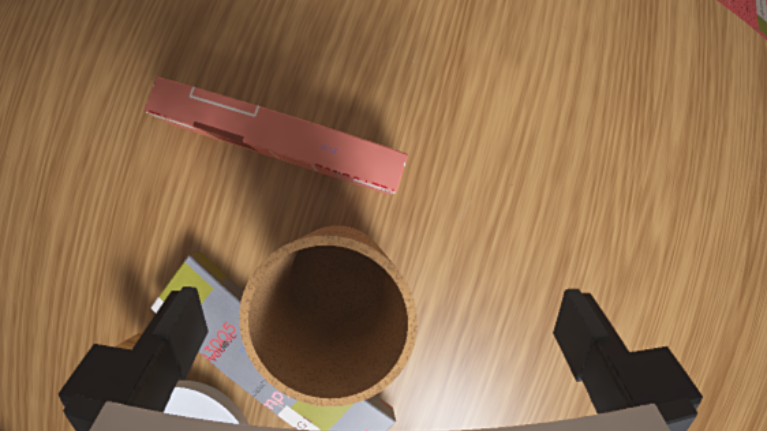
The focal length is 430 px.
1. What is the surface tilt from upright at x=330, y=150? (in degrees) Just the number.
90
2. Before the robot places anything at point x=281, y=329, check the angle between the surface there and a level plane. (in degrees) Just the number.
90
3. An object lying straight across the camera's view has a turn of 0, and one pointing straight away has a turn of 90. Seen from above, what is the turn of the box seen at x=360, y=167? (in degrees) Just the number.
18
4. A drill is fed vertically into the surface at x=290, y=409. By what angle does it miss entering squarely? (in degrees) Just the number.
0
